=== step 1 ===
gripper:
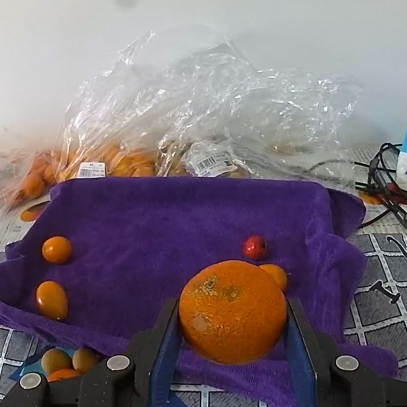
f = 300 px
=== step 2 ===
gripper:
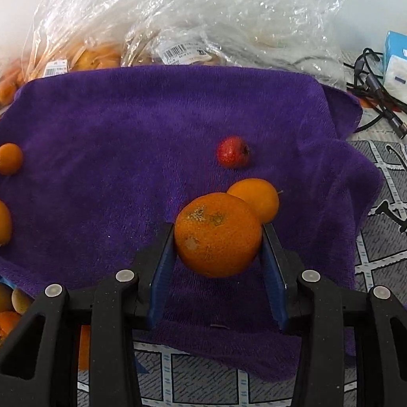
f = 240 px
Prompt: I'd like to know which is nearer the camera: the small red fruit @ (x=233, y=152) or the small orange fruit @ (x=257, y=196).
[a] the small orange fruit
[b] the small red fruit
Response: [a] the small orange fruit

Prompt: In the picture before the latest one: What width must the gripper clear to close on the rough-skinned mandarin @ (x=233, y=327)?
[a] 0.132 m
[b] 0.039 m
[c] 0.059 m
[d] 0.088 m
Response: [b] 0.039 m

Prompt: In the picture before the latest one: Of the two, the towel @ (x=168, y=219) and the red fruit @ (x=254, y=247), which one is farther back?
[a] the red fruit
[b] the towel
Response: [b] the towel

